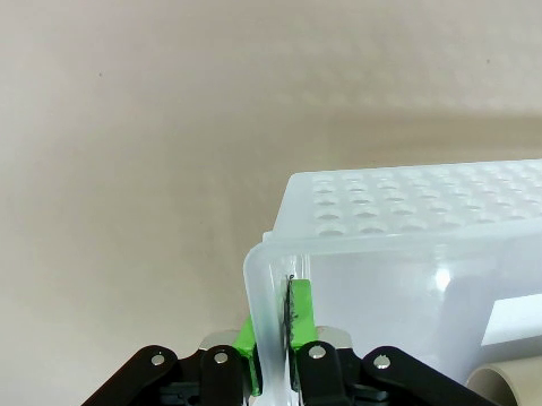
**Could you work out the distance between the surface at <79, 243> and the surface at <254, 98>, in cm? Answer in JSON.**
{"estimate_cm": 13.9}

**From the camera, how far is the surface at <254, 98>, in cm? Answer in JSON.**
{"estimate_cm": 17.7}

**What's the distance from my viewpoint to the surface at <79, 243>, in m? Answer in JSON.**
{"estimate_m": 0.229}

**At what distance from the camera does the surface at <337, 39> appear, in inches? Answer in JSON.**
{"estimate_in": 6.3}

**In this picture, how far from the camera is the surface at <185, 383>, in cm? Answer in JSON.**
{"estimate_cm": 9.7}

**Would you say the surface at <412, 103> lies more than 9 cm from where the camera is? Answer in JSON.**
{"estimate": true}

